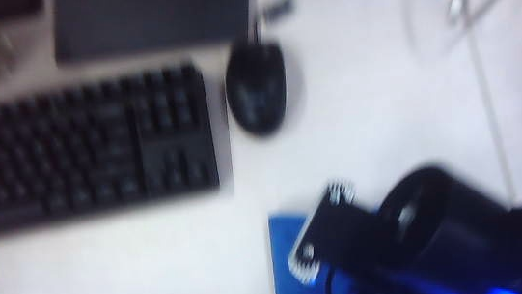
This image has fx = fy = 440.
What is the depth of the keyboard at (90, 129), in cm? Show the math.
True size ≈ 12.9 cm
Edges: (81, 85), (106, 209)
Apparent size = sqrt((106 - 81)^2 + (209 - 85)^2) = 126 px
Depth = focal length * true size / apparent size = 440 * 12.9 / 126 = 45.0 cm
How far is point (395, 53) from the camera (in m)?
0.47
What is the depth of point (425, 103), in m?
0.45
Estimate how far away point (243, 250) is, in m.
0.44
